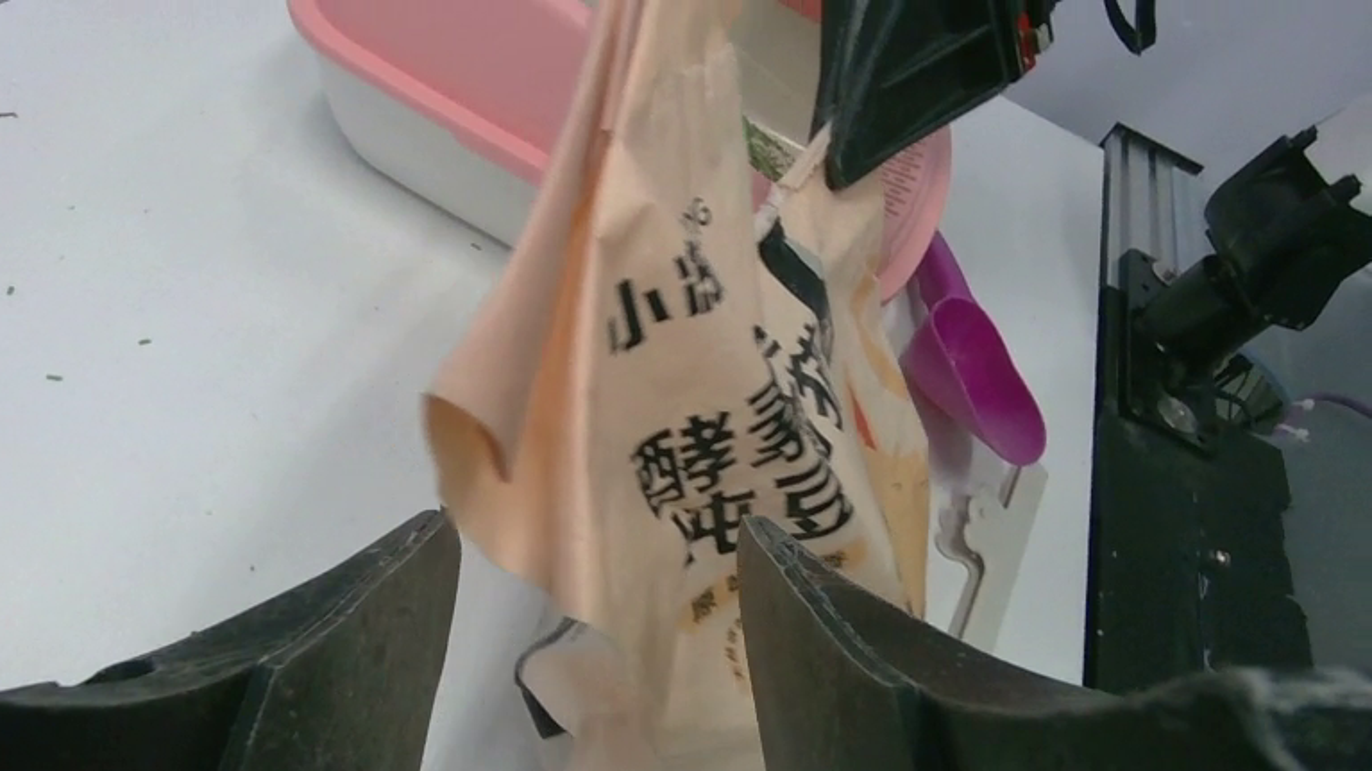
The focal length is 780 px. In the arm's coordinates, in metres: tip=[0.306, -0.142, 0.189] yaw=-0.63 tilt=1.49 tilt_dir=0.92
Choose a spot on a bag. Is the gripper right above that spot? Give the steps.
Bag: at (668, 398)
Spot straight below the gripper: (488, 746)
Error right in the picture ≈ 0.010 m
Error up in the picture ≈ 0.023 m
Picture right, in the arm's axes = (cos(yaw), sin(yaw)) = (cos(-0.63), sin(-0.63)) = (0.808, -0.589)
Picture up, in the arm's axes = (-sin(yaw), cos(yaw)) = (0.589, 0.808)
Move = error right × picture right + error up × picture up = 0.010 × (0.808, -0.589) + 0.023 × (0.589, 0.808) = (0.022, 0.013) m
Goal = tip + move = (0.306, -0.142) + (0.022, 0.013) = (0.328, -0.129) m
Distance to move = √(0.022² + 0.013²) = 0.026 m
Lined up (within 0.02 m)? 0.026 ≥ 0.02, so no
